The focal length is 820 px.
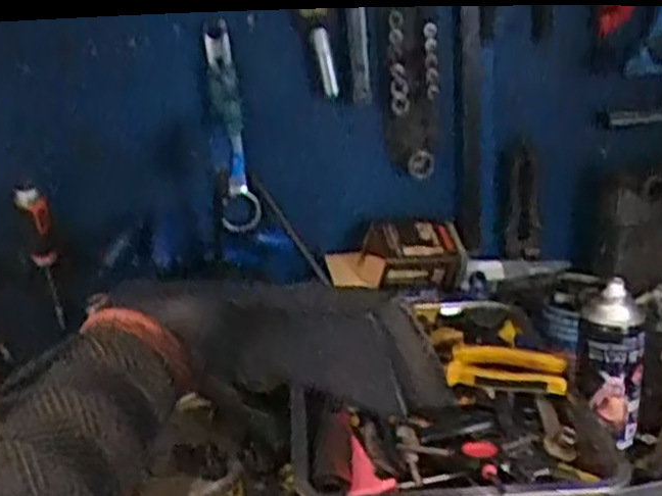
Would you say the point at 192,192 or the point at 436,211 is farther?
the point at 436,211

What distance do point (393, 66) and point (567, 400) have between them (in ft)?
1.481

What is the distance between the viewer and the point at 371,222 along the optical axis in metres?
1.071

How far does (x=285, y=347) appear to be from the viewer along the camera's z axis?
1.081 metres

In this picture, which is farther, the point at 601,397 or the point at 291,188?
the point at 291,188

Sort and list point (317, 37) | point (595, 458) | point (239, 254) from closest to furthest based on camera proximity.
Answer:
point (595, 458) < point (317, 37) < point (239, 254)

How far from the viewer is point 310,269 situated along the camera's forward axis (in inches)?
40.92

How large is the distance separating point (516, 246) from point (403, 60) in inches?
13.01

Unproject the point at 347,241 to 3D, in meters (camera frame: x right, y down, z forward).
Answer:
(0.023, -0.009, 1.111)

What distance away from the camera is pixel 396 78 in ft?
3.357

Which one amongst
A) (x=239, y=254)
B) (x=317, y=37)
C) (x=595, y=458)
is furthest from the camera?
(x=239, y=254)

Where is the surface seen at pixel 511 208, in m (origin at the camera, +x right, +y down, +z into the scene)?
(0.243, -0.053, 1.101)

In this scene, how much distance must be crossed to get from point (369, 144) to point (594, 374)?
1.370ft

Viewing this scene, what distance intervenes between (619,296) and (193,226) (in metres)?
0.531

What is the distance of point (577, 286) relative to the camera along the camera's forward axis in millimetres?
1005

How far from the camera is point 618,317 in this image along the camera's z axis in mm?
803

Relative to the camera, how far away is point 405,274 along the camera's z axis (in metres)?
1.067

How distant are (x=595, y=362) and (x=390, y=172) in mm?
413

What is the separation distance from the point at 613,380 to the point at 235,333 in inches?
19.23

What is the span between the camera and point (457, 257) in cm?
108.6

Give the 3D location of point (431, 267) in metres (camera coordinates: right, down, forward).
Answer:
(0.131, 0.026, 1.069)

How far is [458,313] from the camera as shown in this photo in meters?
1.047

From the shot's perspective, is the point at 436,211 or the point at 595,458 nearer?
the point at 595,458
